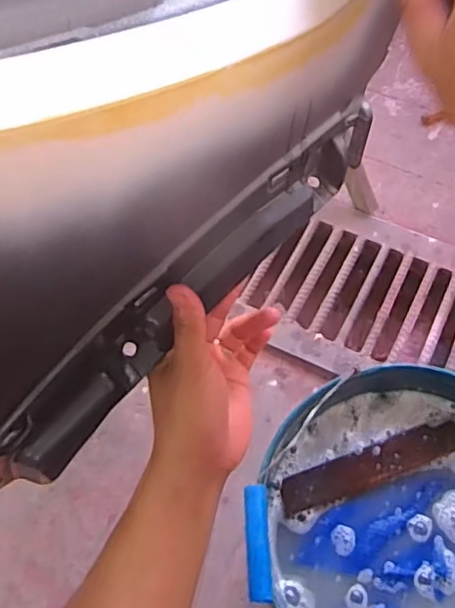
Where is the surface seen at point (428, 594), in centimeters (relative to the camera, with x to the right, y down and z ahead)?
(20.6, 29.4, 59.6)

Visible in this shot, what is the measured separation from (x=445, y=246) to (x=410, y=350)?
0.676 ft

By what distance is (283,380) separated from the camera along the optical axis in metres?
0.99

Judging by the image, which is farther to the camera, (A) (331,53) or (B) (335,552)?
(B) (335,552)

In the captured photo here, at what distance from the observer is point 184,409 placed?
429 mm

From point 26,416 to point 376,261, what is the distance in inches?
29.99

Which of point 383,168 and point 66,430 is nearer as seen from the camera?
point 66,430

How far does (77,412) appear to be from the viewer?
18.07 inches

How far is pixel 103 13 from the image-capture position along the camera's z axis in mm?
280

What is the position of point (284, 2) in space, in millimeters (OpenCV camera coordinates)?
(32, -165, 313)

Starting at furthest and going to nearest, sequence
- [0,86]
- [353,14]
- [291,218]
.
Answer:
[291,218] → [353,14] → [0,86]

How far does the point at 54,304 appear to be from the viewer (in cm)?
37.3

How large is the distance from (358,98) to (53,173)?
264mm

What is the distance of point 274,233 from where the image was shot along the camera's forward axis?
0.46 m

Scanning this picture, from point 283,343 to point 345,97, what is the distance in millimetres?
607

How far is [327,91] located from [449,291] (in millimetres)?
709

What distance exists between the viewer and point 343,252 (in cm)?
107.8

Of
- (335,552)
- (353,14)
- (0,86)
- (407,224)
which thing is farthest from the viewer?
(407,224)

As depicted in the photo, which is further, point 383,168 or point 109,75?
point 383,168

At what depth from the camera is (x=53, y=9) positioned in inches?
10.38

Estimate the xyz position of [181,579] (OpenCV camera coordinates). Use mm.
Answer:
(-29, 187, 424)

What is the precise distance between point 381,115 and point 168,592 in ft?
3.55

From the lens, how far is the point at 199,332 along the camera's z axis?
422 mm
